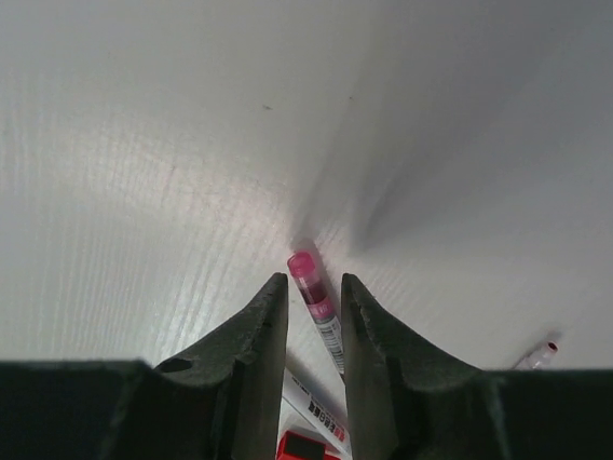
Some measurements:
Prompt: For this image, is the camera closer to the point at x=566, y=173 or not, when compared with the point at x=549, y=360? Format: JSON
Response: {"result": true}

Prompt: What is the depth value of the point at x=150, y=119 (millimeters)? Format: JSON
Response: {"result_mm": 140}

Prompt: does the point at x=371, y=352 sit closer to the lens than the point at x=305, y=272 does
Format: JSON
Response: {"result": true}

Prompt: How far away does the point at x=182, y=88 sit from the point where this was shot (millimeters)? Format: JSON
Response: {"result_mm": 133}

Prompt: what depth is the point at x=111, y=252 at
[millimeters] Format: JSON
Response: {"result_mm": 171}

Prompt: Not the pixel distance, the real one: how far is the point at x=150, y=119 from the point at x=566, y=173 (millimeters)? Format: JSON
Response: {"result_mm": 135}

